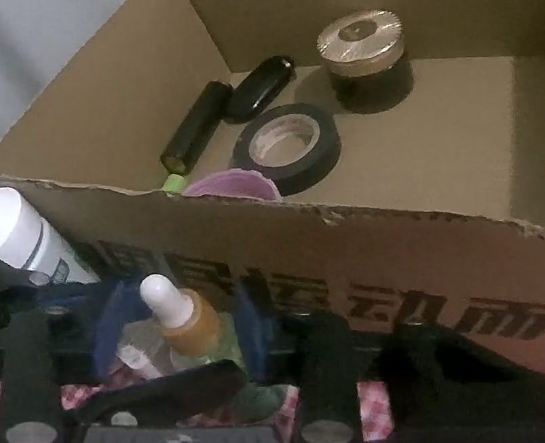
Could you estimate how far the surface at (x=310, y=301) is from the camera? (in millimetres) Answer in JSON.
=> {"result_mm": 186}
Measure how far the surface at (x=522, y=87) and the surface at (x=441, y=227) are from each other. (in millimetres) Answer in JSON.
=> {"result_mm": 206}
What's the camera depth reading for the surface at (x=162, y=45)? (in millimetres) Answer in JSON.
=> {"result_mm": 322}
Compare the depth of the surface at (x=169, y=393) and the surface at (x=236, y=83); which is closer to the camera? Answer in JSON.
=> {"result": "surface at (x=169, y=393)"}
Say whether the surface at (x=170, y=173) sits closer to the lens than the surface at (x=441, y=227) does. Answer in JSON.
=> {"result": false}
